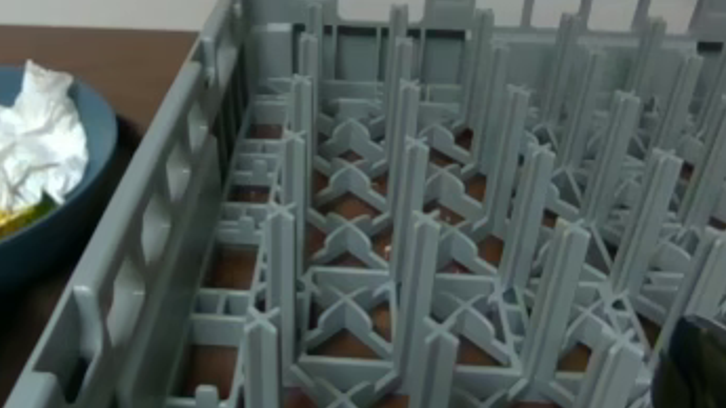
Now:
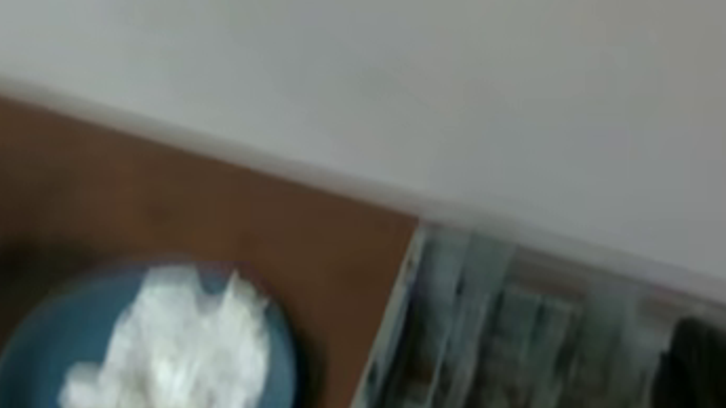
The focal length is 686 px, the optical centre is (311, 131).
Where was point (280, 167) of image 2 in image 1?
[83, 19]
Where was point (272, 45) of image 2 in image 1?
out of view
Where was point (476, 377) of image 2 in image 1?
[323, 105]
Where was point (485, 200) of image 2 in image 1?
out of view
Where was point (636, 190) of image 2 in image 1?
out of view
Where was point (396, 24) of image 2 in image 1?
out of view
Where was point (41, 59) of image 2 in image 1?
out of view
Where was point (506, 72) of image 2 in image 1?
out of view
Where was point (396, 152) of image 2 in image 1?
out of view
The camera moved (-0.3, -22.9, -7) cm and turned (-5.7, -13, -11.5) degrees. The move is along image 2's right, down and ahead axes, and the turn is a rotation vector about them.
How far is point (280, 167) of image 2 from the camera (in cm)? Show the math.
Same point in image 1: (83, 19)
Lens distortion: small
Without the rotation = (83, 19) rotated by (5.7, 13, 11.5) degrees = (275, -73)
Shift in y = -73 - 167 = -240 px
Pixels from centre = -73 - 131 = -204 px
Depth = (focal length · move down - pixels from centre · move ahead) / shift = (686 · (-22.9) - (-204) · (-7)) / (-240) = (-15709.4 - 1428) / (-240) = -17137.4 / (-240) = 71.4 cm
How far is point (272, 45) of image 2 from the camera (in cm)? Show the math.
Same point in image 1: out of view, so can't triangulate
Estimated depth ≈ 63.1 cm
